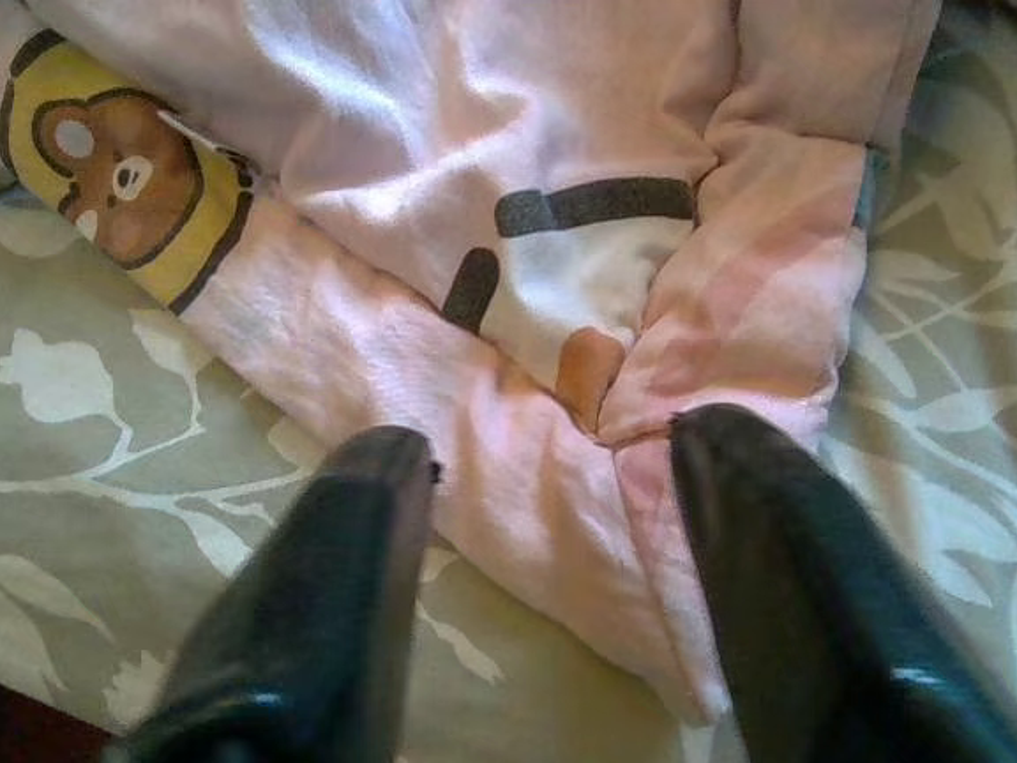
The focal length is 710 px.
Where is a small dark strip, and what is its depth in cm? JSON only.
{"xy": [525, 212], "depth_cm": 17.9}
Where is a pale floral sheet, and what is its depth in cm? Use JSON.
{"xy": [140, 467], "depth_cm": 19.2}
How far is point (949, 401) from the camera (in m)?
0.175
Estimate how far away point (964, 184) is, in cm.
19.3
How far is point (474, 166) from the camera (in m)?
0.181
